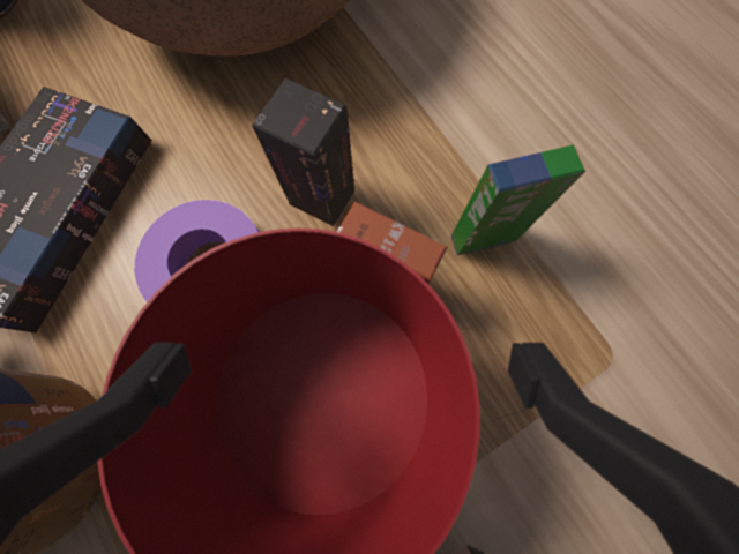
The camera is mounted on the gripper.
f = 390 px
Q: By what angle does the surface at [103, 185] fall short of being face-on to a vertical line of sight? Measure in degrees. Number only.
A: 90
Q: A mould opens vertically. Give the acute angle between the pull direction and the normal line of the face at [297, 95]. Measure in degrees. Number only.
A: 0
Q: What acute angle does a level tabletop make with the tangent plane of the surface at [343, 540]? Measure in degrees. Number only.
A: 86
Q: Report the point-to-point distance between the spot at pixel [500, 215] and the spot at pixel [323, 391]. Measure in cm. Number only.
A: 12
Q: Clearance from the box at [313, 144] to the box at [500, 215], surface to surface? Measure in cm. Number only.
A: 6
